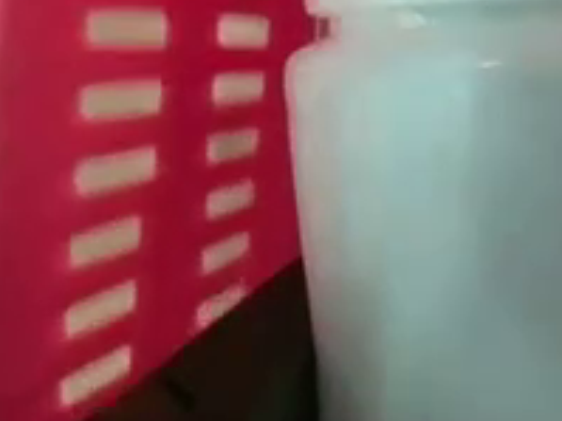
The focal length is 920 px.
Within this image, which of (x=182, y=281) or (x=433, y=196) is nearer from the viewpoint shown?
(x=433, y=196)

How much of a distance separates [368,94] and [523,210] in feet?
0.05

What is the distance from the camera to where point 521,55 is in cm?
6.9

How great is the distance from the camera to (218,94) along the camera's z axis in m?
0.11

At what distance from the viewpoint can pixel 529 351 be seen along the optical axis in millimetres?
74

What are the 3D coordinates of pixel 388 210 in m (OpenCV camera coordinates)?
(0.009, 0.000, 0.075)

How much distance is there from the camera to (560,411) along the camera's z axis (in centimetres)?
7.4

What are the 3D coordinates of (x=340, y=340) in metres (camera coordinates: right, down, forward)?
(0.005, 0.011, 0.081)

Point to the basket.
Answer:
(125,69)

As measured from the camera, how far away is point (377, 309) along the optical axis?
78mm

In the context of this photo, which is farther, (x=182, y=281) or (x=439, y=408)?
(x=182, y=281)

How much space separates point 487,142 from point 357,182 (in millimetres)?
12

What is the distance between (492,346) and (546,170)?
0.01 metres

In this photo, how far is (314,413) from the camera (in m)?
0.09

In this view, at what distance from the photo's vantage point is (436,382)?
76 mm

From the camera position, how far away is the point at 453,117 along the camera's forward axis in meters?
0.07

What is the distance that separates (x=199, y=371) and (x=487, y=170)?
0.03m
